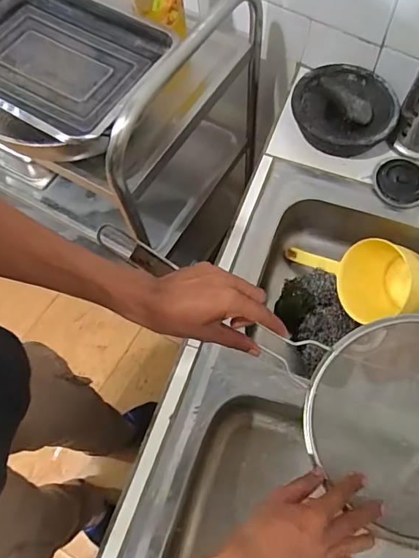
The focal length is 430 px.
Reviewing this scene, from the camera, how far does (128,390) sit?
131.8 cm

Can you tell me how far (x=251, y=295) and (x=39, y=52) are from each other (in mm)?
581

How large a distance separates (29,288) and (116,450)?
559 millimetres

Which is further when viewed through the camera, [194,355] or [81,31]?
[81,31]

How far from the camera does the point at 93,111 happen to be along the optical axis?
26.25 inches

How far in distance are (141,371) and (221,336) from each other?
934 mm

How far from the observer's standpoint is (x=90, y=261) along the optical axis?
1.378 ft

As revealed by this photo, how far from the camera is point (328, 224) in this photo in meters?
0.82

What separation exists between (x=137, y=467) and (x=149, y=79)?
1.801 ft

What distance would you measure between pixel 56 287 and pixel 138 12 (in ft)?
1.75

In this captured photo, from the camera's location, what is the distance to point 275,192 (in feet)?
2.54

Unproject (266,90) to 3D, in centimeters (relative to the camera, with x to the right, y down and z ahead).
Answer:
(13.3, -43.7, 97.7)

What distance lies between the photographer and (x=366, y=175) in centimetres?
75.3

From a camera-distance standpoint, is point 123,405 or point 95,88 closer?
point 95,88

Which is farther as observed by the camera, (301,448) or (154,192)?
(154,192)

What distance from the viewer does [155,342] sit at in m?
1.34

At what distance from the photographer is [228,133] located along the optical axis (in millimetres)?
1097

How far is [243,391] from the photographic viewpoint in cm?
63.6

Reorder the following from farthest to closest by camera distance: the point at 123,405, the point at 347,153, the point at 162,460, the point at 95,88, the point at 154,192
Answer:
the point at 123,405
the point at 154,192
the point at 347,153
the point at 95,88
the point at 162,460

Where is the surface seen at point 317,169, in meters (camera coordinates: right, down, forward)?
(0.199, -0.201, 0.769)

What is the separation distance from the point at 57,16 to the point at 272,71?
1.411 feet

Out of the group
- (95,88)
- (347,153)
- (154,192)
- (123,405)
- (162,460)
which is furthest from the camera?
(123,405)

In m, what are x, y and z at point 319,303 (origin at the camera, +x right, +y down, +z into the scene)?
(0.198, 0.043, 0.763)
